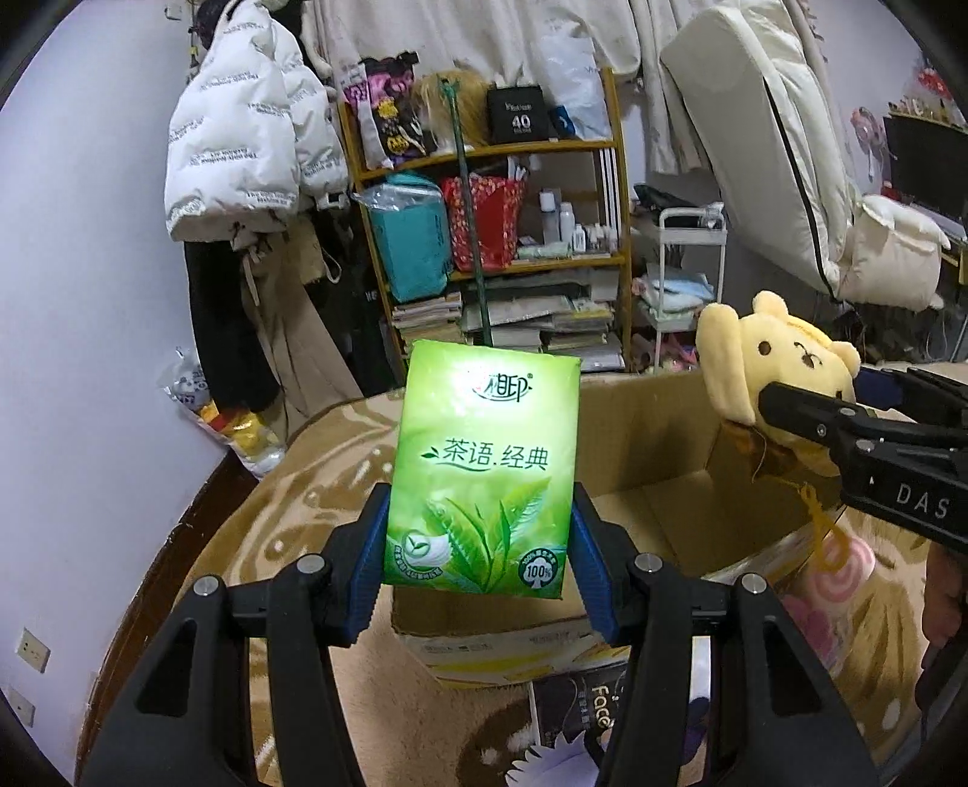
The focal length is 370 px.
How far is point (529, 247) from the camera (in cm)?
95.7
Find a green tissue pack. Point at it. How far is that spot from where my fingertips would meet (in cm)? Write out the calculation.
Where the fingertips would meet: at (478, 492), depth ≈ 13.1 cm
Green tissue pack: at (484, 472), depth ≈ 9.7 cm
Ahead = object depth − fingertip depth = 9.7 − 13.1 = -3.4 cm
Right of the fingertips ≈ 0.2 cm
Down from the fingertips ≈ -1.4 cm
Total distance = √(ahead² + right² + down²) = √((-3.4)² + 0.2² + (-1.4)²) = 3.7 cm
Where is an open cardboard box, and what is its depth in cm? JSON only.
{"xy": [659, 460], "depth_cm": 26.8}
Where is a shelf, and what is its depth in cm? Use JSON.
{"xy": [484, 151], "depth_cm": 76.6}
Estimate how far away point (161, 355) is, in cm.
73.2
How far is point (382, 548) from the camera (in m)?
0.093
